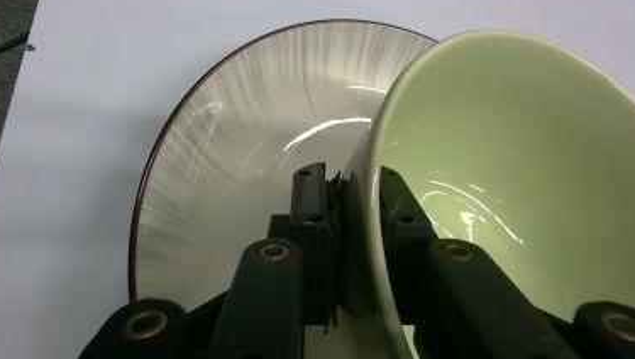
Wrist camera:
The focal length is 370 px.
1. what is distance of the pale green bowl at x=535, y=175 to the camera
16.9 cm.
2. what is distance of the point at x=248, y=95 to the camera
12.7 cm.
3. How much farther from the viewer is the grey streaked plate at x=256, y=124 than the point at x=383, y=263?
5.8 cm.
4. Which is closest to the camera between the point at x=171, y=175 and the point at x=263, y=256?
The point at x=263, y=256.
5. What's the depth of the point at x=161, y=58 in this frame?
14.5 cm.
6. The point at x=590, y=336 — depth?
5.8 cm.
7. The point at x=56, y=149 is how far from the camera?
11.8 cm.
